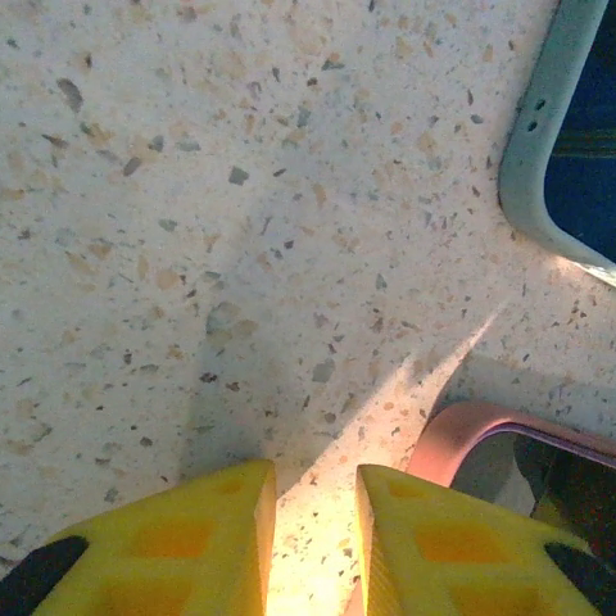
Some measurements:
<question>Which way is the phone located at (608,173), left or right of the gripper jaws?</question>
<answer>right</answer>
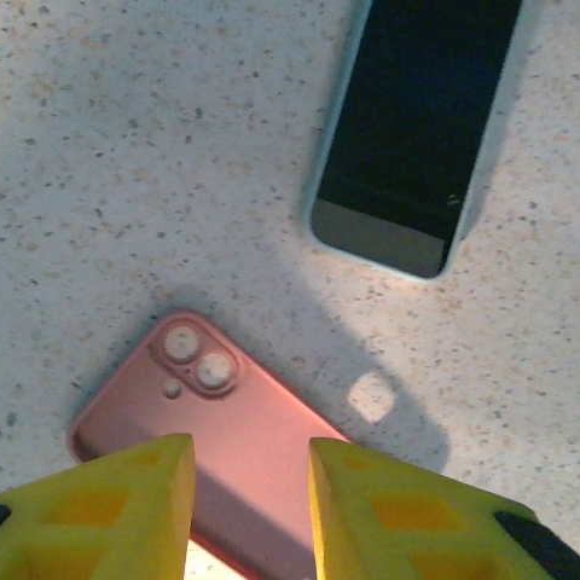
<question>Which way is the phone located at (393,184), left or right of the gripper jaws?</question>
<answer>right</answer>
